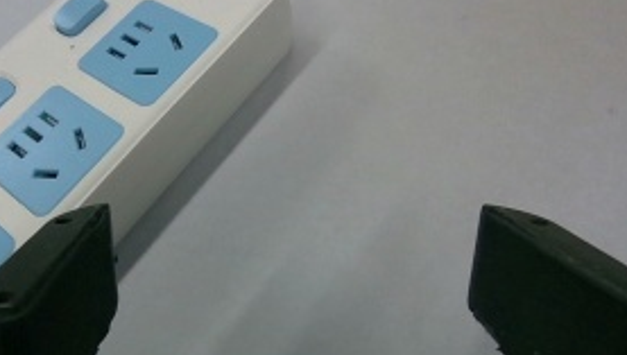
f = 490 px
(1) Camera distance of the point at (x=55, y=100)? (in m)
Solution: About 0.143 m.
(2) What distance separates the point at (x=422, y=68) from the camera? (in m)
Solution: I'd estimate 0.180 m.
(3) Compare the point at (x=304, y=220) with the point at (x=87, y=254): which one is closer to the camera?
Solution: Should be the point at (x=87, y=254).
